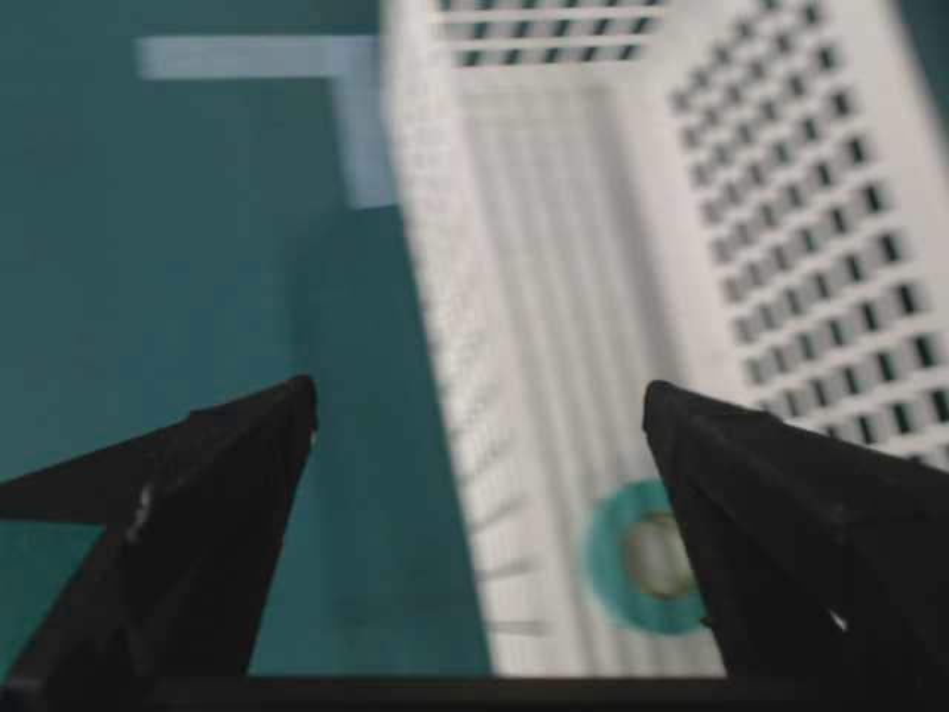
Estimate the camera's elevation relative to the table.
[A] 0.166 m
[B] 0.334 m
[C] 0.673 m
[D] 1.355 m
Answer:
[B]
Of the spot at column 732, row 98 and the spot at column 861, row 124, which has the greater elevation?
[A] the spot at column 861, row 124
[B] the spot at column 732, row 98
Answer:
[A]
